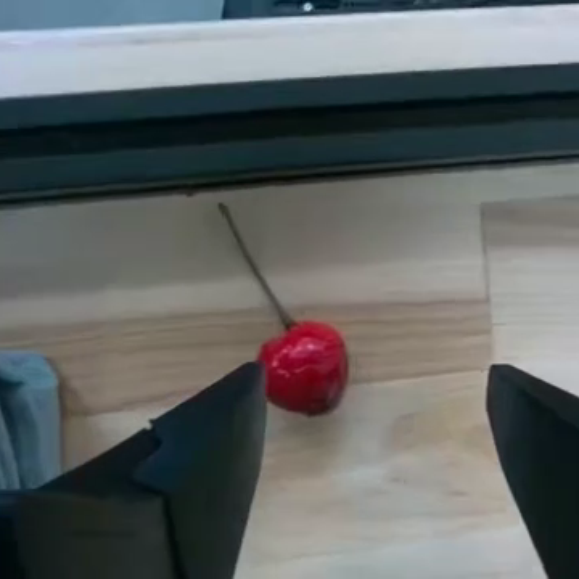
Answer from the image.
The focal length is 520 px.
How far off is the red cherry @ (303, 369) from the hand's fingertips, in cm? Just the number.
Answer: 1.8
